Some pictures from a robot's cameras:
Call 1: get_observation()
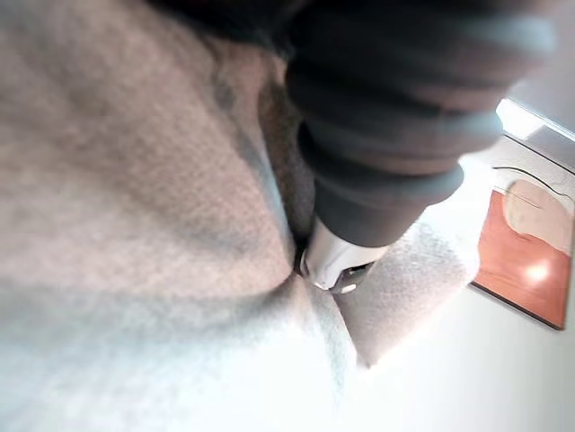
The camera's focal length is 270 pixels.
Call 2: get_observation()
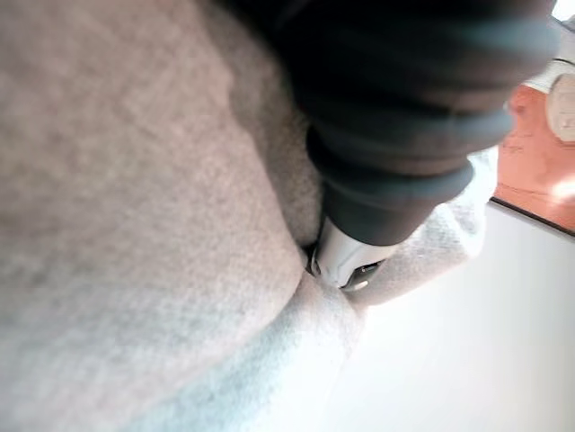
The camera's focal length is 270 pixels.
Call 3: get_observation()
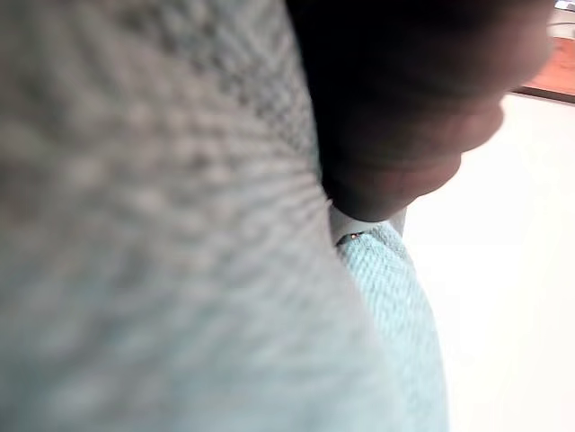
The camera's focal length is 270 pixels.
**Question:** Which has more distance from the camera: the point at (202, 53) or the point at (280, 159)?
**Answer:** the point at (280, 159)

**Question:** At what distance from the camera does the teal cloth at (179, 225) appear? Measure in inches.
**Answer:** around 2.1in

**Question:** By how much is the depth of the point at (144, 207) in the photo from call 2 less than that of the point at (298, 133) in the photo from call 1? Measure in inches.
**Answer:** 0.8in

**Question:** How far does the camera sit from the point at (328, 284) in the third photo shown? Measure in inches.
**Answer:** around 2.9in

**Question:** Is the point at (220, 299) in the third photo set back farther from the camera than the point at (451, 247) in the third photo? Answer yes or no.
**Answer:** no

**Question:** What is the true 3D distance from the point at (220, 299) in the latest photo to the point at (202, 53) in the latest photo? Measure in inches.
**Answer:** around 2.0in

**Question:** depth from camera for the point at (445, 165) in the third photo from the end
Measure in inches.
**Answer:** around 2.4in

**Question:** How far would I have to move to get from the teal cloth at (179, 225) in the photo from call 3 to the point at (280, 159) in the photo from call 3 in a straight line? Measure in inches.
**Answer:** around 1.6in

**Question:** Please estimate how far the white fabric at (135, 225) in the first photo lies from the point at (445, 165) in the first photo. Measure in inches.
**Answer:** around 2.7in

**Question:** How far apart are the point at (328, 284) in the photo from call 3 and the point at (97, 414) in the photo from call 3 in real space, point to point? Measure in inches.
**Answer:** around 2.2in

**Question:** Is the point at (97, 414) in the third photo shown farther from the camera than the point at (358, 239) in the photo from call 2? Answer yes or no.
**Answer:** no

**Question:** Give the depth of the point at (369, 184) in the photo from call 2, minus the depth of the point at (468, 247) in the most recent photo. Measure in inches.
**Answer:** -22.3in

